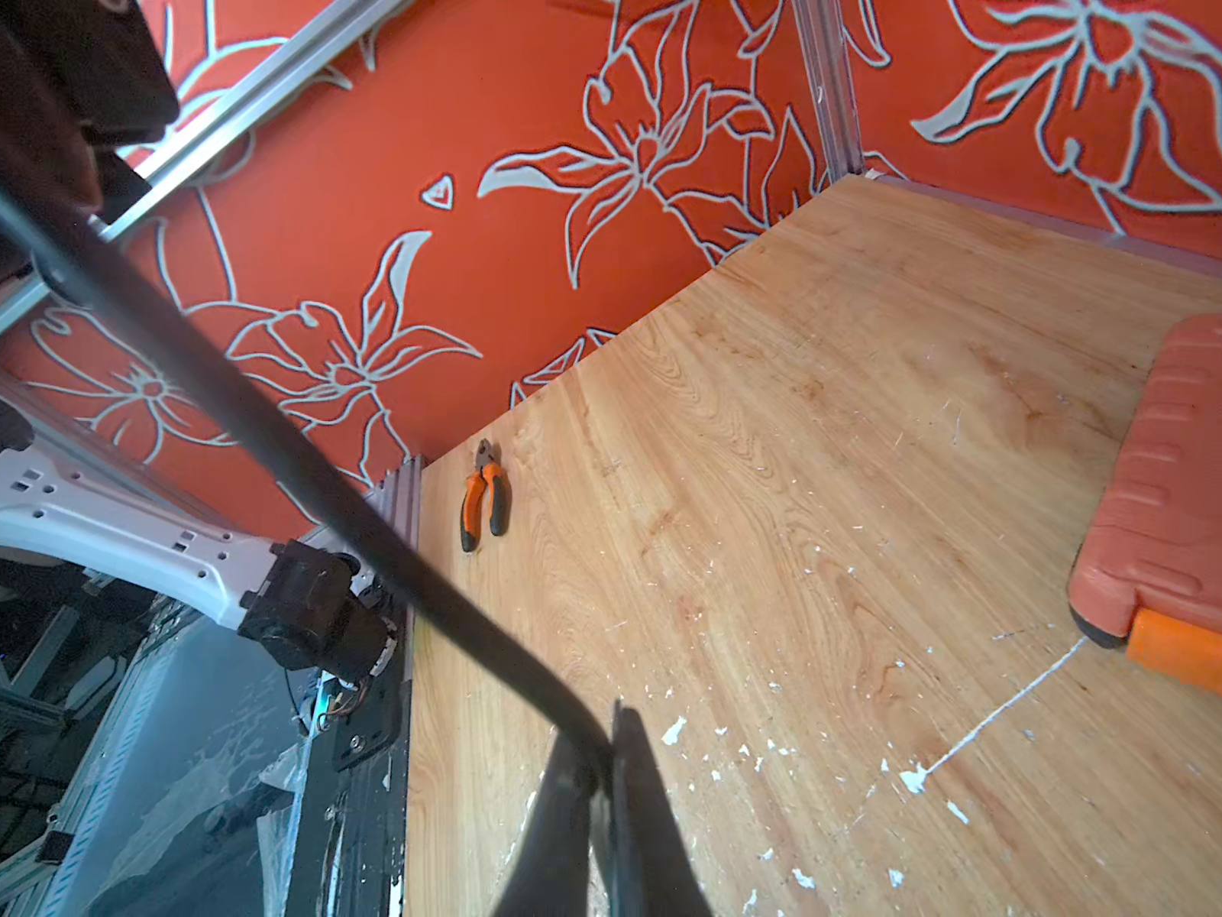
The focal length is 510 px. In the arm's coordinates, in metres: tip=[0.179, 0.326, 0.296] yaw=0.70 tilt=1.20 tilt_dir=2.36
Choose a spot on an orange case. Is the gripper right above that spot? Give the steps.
Orange case: at (1206, 539)
Where the gripper would land: (714, 873)
Offset right in the image ≈ 0.262 m
Offset up in the image ≈ 0.112 m
Image right, in the arm's axes = (cos(yaw), sin(yaw)) = (cos(0.70), sin(0.70)) = (0.765, 0.644)
Image up, in the arm's axes = (-sin(yaw), cos(yaw)) = (-0.644, 0.765)
Move = offset right * image right + offset up * image up = 0.262 * (0.765, 0.644) + 0.112 * (-0.644, 0.765) = (0.128, 0.254) m
New position = tip + move = (0.179, 0.326) + (0.128, 0.254) = (0.307, 0.580) m
Distance to move = sqrt(0.128^2 + 0.254^2) = 0.284 m
Lined up (within 0.02 m)? 0.284 >= 0.02, so no
